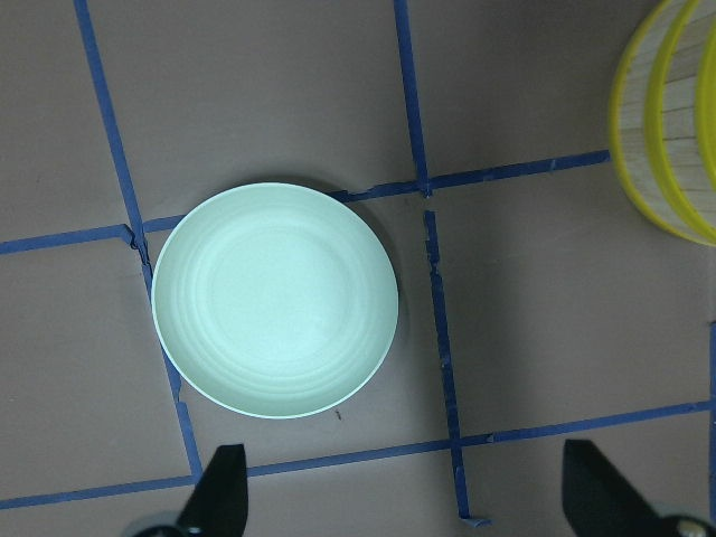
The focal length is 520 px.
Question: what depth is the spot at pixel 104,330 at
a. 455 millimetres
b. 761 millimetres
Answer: a.

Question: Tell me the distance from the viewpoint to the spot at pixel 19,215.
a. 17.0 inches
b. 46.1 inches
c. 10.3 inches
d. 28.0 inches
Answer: a.

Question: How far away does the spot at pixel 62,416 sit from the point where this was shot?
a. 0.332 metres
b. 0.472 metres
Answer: b.

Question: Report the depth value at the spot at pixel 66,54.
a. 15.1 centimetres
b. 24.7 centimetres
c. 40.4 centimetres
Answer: c.

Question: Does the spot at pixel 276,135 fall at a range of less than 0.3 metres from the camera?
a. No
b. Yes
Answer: a.

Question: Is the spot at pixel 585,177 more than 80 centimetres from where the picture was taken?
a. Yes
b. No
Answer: b.

